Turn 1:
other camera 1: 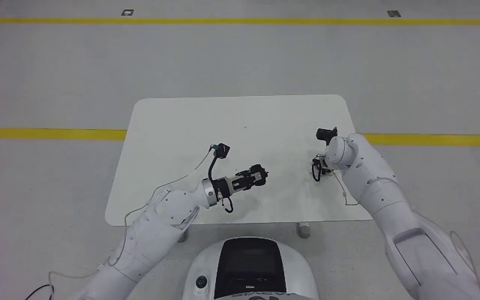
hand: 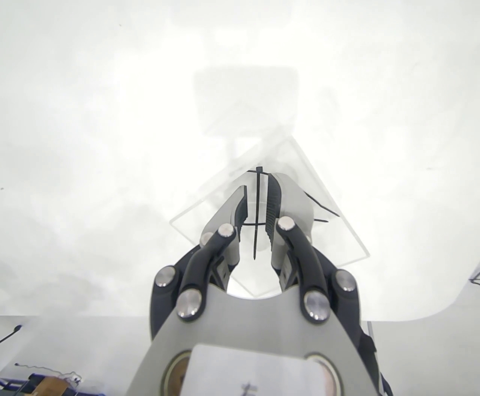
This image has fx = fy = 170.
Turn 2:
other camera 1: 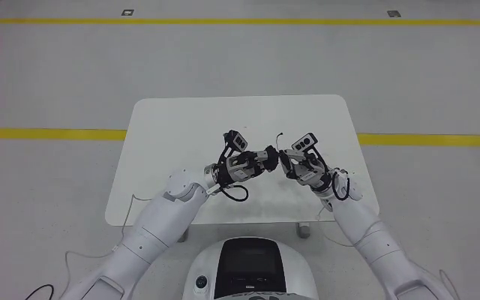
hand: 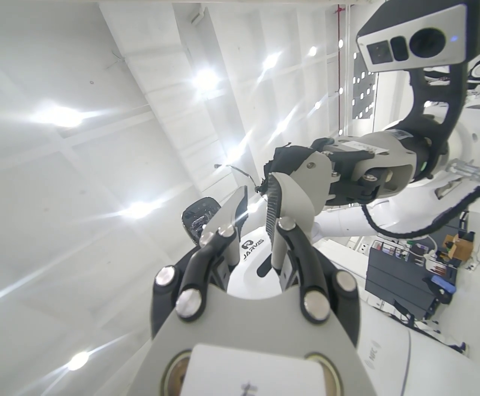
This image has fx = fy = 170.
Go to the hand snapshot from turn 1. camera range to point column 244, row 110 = 11 centimeters
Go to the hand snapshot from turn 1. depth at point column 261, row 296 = 21 centimeters
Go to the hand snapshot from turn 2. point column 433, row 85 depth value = 14 centimeters
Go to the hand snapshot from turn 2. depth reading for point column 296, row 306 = 6 centimeters
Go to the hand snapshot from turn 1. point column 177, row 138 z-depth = 13 centimeters
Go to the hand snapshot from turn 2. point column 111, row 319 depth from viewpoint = 242 centimeters
